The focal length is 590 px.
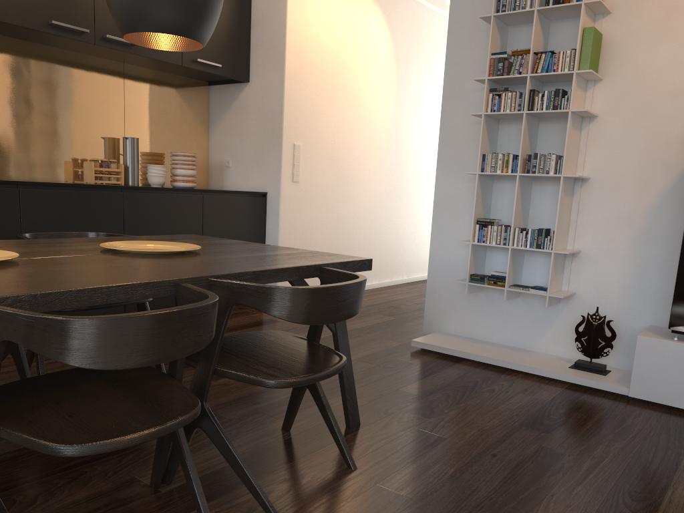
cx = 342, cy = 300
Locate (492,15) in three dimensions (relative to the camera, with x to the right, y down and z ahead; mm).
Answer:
(818, -1549, 3209)

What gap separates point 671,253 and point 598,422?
3.45ft

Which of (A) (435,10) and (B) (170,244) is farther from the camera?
(A) (435,10)

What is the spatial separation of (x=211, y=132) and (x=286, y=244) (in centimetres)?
120

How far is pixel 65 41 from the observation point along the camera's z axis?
370cm

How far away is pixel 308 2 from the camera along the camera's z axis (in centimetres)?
451

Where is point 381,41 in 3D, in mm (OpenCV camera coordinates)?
(352, -2342, 5325)

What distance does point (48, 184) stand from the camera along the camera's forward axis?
331cm

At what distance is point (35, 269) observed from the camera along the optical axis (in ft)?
5.23

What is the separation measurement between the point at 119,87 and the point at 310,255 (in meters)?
2.86

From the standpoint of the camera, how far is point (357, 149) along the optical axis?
5.29 m

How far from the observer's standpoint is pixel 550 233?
3.27 meters

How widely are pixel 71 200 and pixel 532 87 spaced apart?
8.75 ft

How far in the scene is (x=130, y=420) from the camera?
1.35 m

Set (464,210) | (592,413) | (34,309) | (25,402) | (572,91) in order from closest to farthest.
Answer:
(34,309) → (25,402) → (592,413) → (572,91) → (464,210)

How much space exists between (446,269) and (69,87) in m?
2.82

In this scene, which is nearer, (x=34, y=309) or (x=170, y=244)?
(x=34, y=309)

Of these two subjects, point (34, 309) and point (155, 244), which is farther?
point (155, 244)

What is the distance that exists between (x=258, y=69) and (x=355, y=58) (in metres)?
0.95

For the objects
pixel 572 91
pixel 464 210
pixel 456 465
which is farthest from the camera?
pixel 464 210

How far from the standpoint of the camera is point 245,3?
4504 mm

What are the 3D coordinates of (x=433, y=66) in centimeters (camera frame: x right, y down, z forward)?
(95, -242, 611)

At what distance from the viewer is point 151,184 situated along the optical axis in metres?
4.44
